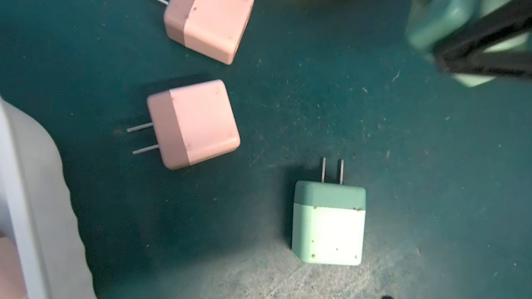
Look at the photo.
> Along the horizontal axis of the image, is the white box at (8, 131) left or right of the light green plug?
left
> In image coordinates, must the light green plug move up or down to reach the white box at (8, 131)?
up
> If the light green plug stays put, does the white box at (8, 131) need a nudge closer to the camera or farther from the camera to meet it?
farther
